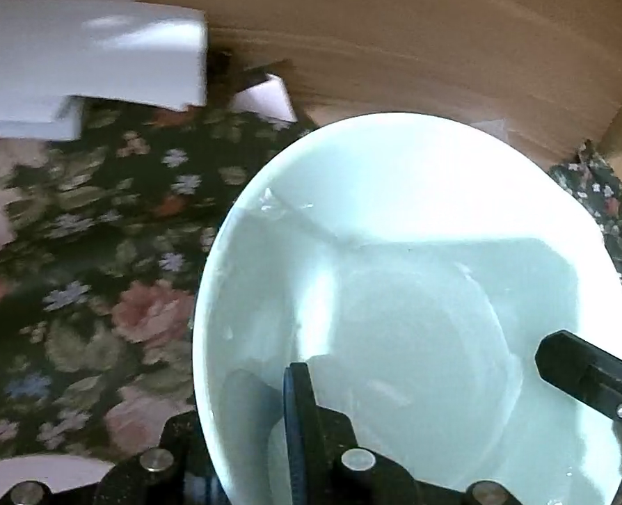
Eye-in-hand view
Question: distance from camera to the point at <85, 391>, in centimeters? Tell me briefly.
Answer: The range from the camera to the point at <85, 391> is 19.7 cm.

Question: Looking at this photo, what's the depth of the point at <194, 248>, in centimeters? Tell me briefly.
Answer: The distance from the camera to the point at <194, 248> is 28.1 cm.

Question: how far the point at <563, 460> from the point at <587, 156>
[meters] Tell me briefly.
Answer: The distance from the point at <563, 460> to the point at <587, 156> is 0.465 m.

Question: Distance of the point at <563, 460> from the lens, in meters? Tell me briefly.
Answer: From where the picture was taken, the point at <563, 460> is about 0.121 m away.

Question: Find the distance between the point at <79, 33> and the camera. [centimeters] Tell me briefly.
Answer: The estimated depth of the point at <79, 33> from the camera is 17.6 cm.

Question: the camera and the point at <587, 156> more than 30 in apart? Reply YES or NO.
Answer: NO

